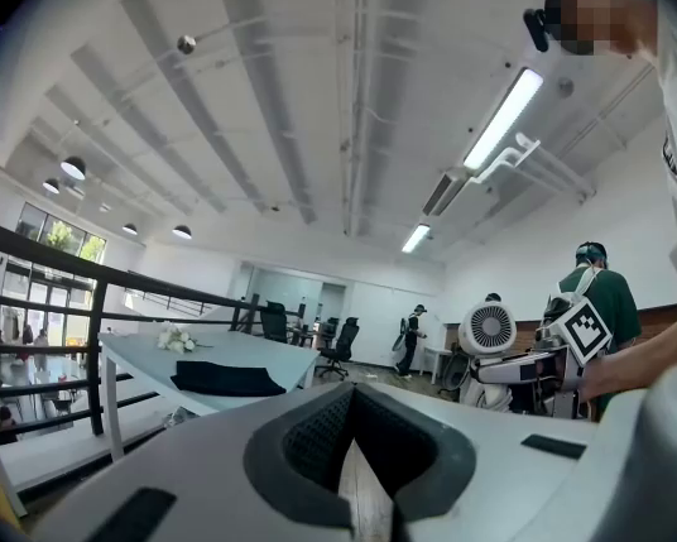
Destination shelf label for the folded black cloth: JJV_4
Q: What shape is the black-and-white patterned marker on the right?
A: The marker is square.
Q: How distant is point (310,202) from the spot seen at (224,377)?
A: Around 4.58 metres
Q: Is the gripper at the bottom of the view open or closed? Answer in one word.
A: Closed
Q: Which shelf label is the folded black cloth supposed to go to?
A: The folded black cloth should go to the shelf labelled JJV_4.
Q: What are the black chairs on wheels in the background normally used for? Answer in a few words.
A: Sitting at a desk
